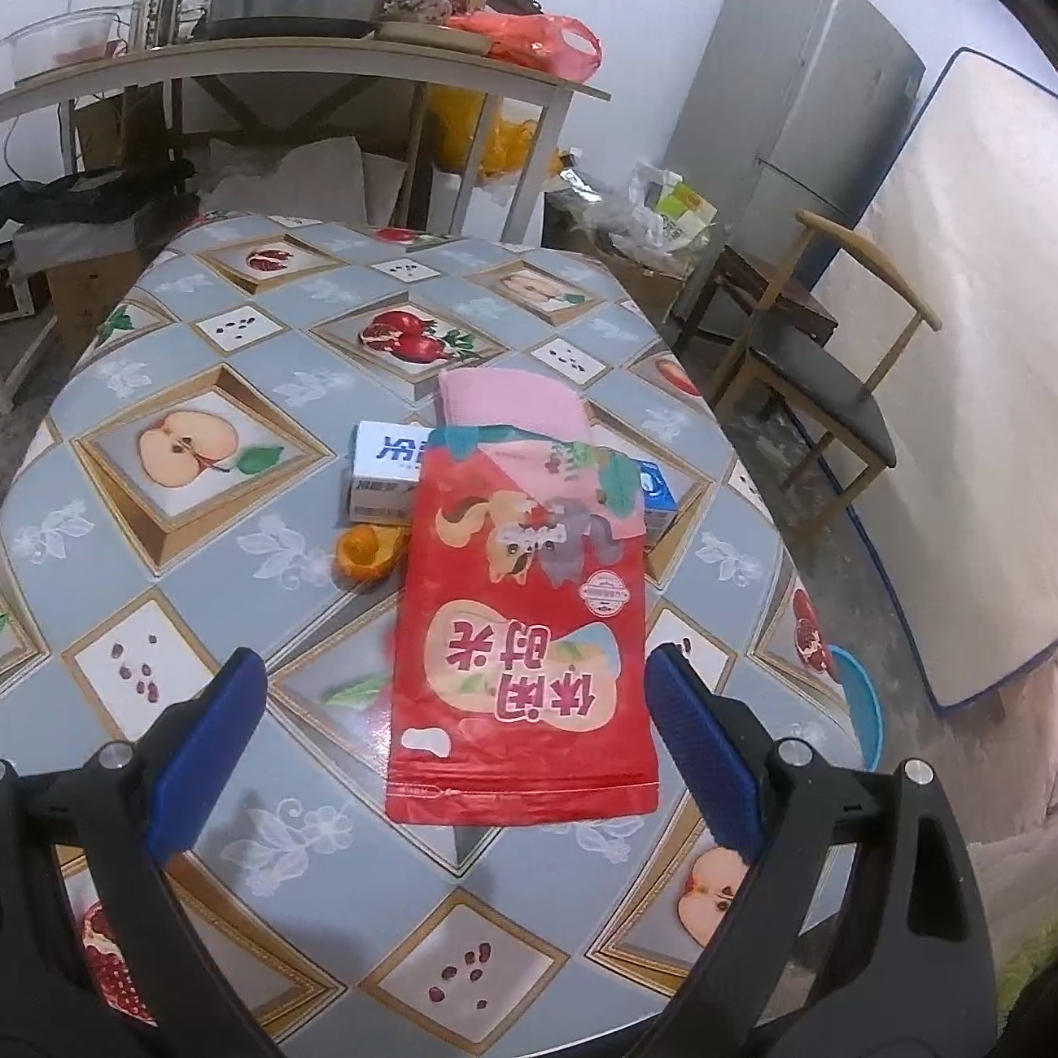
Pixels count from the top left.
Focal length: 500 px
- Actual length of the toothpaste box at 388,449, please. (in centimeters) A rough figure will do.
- It comes to about 6 cm.
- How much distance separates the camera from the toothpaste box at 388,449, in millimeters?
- 272 mm or so.
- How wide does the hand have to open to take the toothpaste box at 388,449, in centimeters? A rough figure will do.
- About 3 cm.
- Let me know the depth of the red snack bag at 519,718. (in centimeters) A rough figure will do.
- 23 cm.
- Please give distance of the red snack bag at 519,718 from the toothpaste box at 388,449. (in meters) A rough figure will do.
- About 0.16 m.
